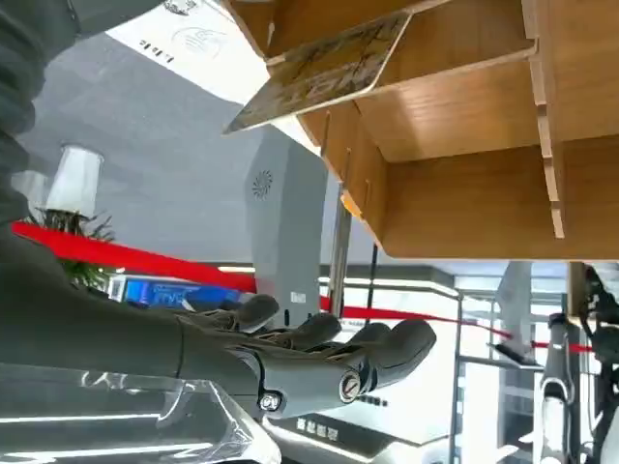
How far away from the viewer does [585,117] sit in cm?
19.4

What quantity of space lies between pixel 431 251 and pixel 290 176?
42.24 inches

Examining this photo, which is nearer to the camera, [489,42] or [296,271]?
[489,42]

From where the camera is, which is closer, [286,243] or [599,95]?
[599,95]

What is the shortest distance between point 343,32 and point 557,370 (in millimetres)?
1890

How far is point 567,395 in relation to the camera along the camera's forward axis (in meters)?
1.60

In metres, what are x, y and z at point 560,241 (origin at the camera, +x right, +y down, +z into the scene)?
(0.118, 0.004, 0.196)

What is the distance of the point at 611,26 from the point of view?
0.16 metres

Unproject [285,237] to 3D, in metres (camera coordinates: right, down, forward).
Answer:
(-0.070, 0.016, 1.238)

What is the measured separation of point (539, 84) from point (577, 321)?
2093mm

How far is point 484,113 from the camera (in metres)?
0.21

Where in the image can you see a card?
(320, 72)

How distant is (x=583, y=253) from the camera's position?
18.9 centimetres

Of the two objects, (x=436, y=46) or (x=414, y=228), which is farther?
(x=414, y=228)

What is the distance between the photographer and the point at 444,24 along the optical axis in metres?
0.15

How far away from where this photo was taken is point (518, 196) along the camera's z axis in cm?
21.2

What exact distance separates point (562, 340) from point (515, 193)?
1820 millimetres

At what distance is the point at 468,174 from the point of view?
0.23 meters
